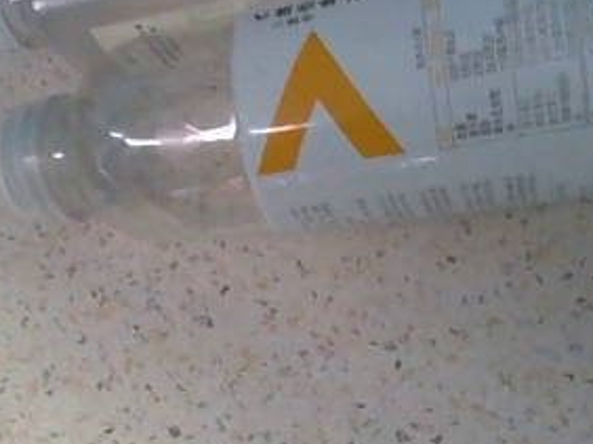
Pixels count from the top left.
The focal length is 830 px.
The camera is 25.2 cm above the floor.
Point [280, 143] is 6.1 cm above the floor.
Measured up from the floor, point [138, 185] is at 4.6 cm.
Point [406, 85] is 6.6 cm above the floor.
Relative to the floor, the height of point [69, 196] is 4.3 cm.
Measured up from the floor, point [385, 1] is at 6.7 cm.
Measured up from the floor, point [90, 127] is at 5.6 cm.
